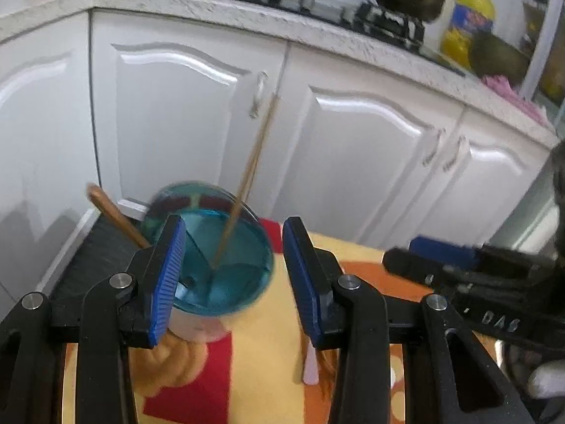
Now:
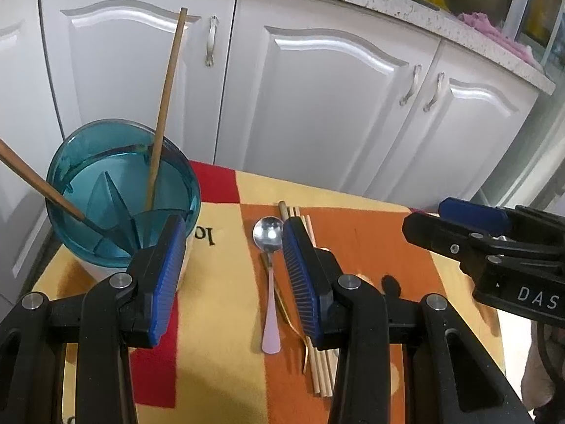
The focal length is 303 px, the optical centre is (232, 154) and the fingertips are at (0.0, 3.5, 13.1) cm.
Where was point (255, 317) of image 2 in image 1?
[298, 352]
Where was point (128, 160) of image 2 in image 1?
[205, 217]
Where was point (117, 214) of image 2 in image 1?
[193, 265]
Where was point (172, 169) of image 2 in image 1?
[247, 229]
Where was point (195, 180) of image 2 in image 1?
[269, 241]
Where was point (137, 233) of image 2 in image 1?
[211, 284]
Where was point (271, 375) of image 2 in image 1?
[308, 402]
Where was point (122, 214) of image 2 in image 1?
[199, 266]
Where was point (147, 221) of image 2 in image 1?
[222, 275]
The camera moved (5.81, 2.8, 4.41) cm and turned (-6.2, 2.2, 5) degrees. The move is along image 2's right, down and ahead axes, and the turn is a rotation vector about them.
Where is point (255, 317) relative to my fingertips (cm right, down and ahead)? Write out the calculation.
Match in image 1: (298, 352)
Lens distortion: too large to triangulate
Depth ≈ 26.9 cm
Right of the camera ≈ 2.3 cm
Down from the camera ≈ 16.2 cm
From the fingertips = (right, down, depth) − fingertips = (2.3, 16.2, 26.9) − (0.0, 3.5, 13.1) = (2.3, 12.7, 13.8) cm
If I closed now, would that point be between the fingertips? no
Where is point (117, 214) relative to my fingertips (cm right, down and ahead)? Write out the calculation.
Match in image 1: (193, 265)
Lens distortion: small
Corrected for the turn = (193, 265) rotated by (6.2, -2.2, -5) degrees = (191, 233)
Disparity in x = 191 − 117 = 74 px
Pixels from centre = 191 − 232 = -41 px
Depth = (focal length × move right − pixels from centre × move ahead) ÷ disparity = (303 × 5.81 − (-41) × 4.41) ÷ 74 = (1760.43 − (-180.81)) ÷ 74 = 1941.24 ÷ 74 = 26.2 cm
Right of the camera ≈ -10.6 cm
Down from the camera ≈ 5.6 cm
From the fingertips = (right, down, depth) − fingertips = (-10.6, 5.6, 26.2) − (0.0, 3.5, 13.1) = (-10.6, 2.1, 13.1) cm
If I closed now, would that point be between the fingertips? no
